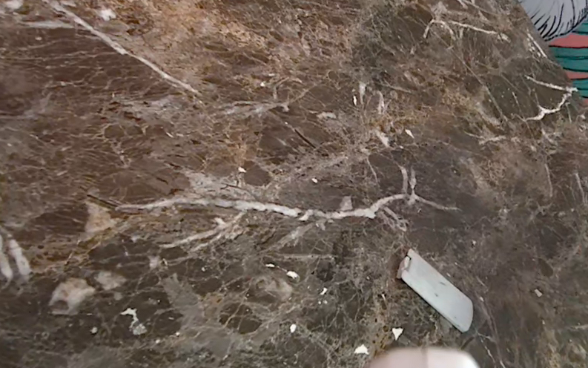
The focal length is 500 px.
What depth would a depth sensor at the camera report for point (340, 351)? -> Roughly 26.4cm
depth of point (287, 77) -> Roughly 36.3cm
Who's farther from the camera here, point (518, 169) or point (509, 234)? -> Point (518, 169)
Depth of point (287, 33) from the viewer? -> Roughly 39.0cm
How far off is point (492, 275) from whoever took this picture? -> Roughly 34.7cm
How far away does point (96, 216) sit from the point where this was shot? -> Roughly 25.6cm
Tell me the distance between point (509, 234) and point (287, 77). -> Roughly 20.7cm
